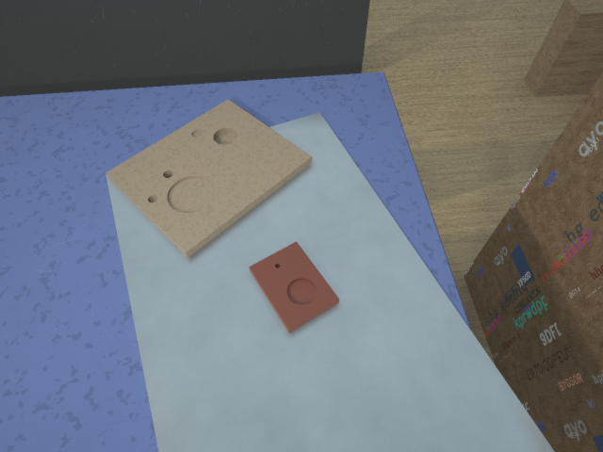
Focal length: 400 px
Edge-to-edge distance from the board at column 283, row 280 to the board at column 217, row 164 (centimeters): 5.6 cm
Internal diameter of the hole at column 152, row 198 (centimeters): 1.0 cm
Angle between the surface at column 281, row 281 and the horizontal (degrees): 0 degrees
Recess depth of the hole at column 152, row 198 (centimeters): 0.5 cm
